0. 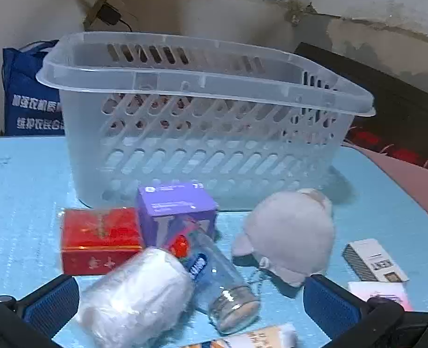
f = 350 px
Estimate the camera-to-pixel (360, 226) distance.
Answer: 33.9 cm
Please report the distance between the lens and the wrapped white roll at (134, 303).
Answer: 16.8 cm
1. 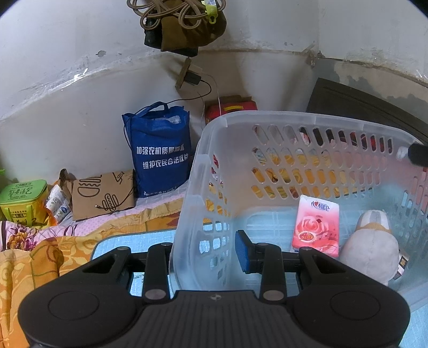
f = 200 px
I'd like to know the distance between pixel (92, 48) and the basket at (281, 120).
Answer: 80.1 cm
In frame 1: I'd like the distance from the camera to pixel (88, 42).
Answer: 49.5 cm
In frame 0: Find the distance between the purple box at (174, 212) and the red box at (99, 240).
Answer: 5.5 cm
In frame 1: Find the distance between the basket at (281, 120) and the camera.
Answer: 18.1 cm
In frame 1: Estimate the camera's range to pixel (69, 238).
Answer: 56.7 cm
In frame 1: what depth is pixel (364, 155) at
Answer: 19.5 cm
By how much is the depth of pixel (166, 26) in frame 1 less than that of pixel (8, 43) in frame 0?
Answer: 40.1 cm
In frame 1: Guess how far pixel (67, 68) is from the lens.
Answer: 51.4 cm
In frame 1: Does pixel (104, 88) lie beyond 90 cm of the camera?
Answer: nope
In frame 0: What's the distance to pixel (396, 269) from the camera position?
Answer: 26.2 cm
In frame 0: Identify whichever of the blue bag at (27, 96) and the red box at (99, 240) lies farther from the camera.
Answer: the blue bag
